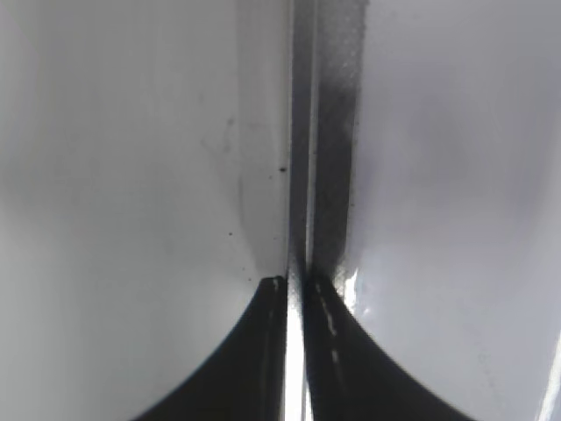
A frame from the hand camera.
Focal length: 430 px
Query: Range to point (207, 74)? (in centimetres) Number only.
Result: 10.7
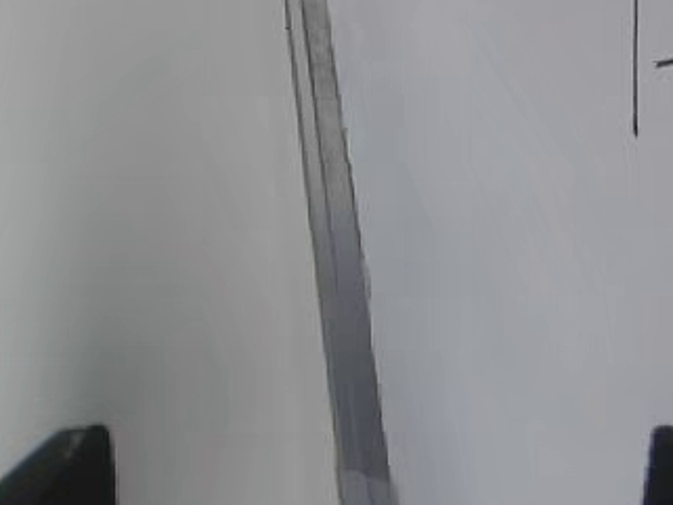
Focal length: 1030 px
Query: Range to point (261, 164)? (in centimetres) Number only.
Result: 42.8
